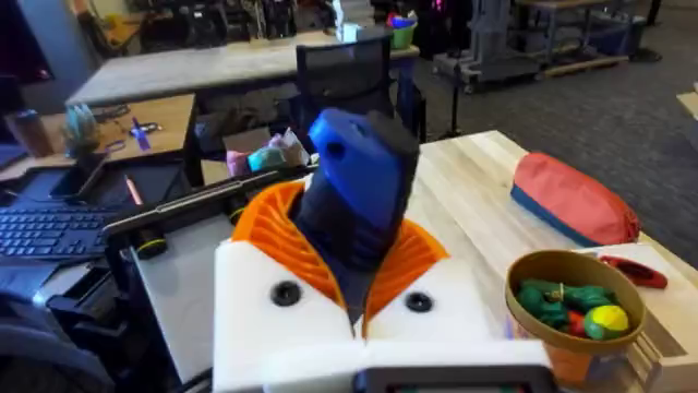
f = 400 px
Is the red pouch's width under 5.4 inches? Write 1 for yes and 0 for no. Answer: 1
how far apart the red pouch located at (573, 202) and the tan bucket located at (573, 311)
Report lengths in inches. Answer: Close to 9.6 inches.
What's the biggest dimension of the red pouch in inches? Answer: Around 9.0 inches, longest side.
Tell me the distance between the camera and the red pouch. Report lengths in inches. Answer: It's 25.6 inches away.
